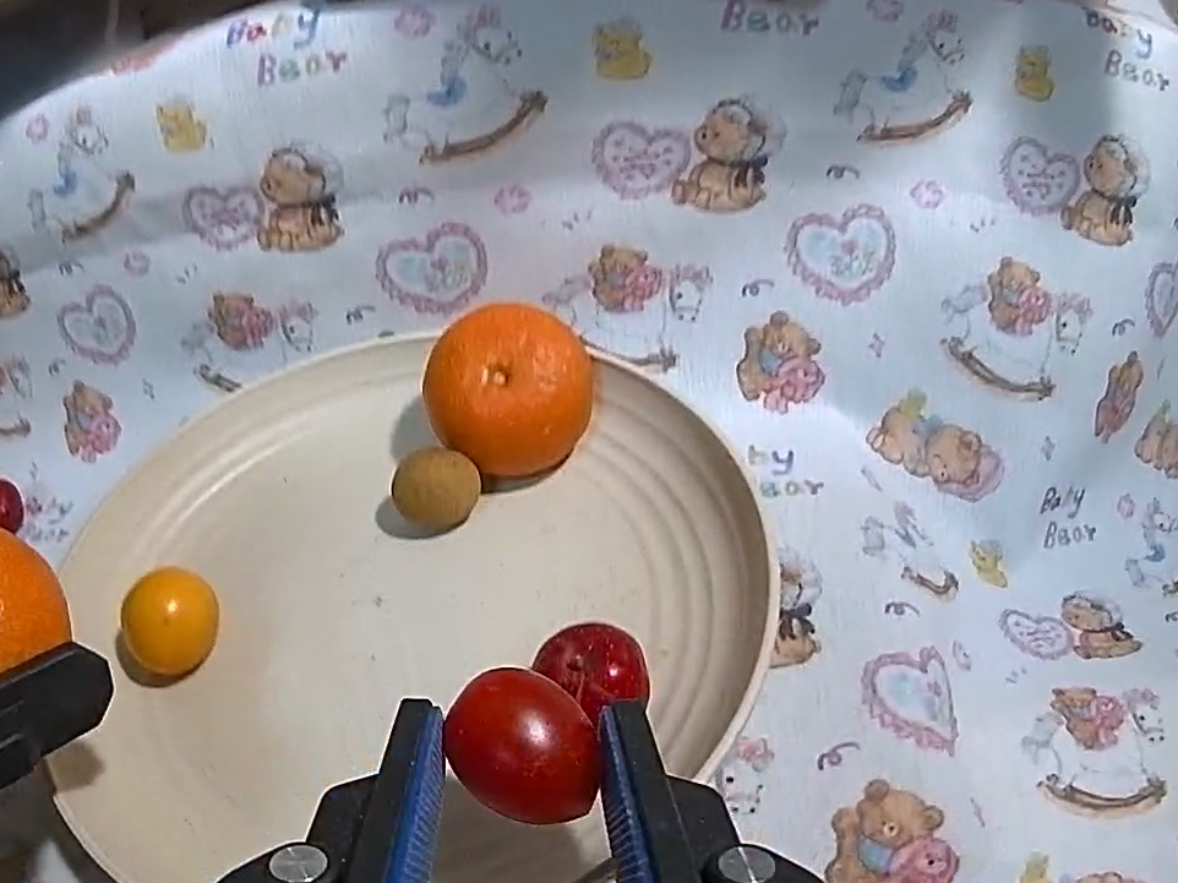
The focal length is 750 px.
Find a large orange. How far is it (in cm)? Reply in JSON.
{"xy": [510, 383], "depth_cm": 20.3}
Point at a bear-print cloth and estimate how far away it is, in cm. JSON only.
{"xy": [980, 262], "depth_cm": 19.4}
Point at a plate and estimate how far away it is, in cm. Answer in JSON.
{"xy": [347, 616], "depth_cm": 19.5}
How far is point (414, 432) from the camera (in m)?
0.244
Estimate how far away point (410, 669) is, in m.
0.182
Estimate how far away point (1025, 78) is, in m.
0.160
